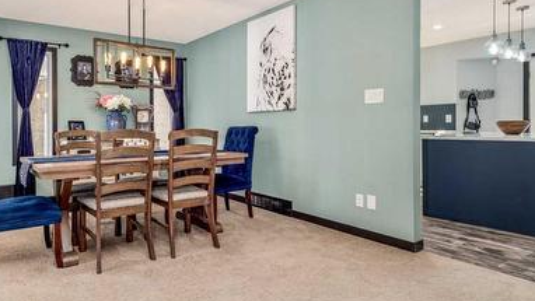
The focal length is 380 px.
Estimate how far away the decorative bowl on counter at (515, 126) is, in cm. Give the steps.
Edges: (497, 126), (529, 126)
True span ≈ 33.2 cm
Span in the image = 529 − 497 = 32 px
Distance = focal length × true span ÷ span in the image = 380 × 33.2 ÷ 32 = 394.3 cm
